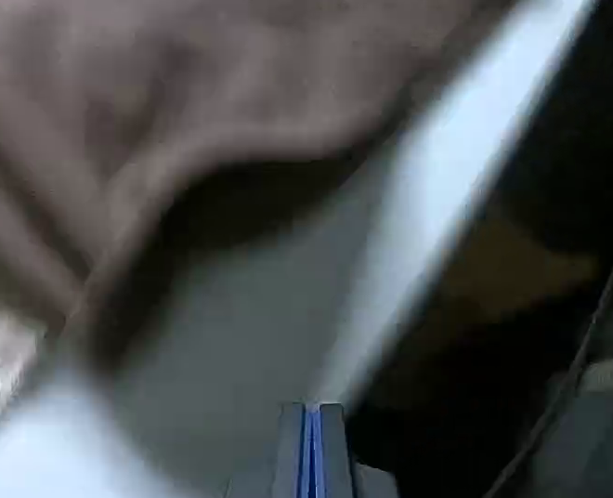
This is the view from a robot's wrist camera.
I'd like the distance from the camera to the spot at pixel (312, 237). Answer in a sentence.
The camera sees the spot at pixel (312, 237) at a depth of 17.9 cm.

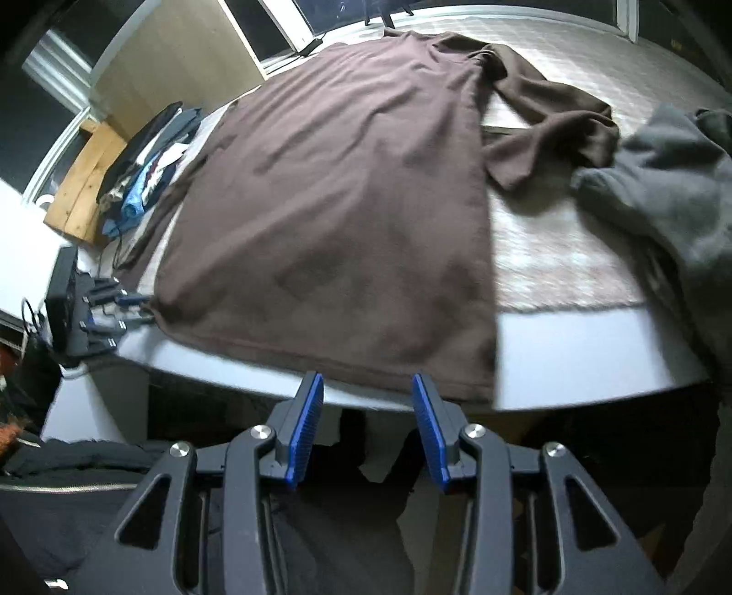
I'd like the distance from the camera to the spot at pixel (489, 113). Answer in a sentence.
The camera sees the spot at pixel (489, 113) at a depth of 22.6 cm.

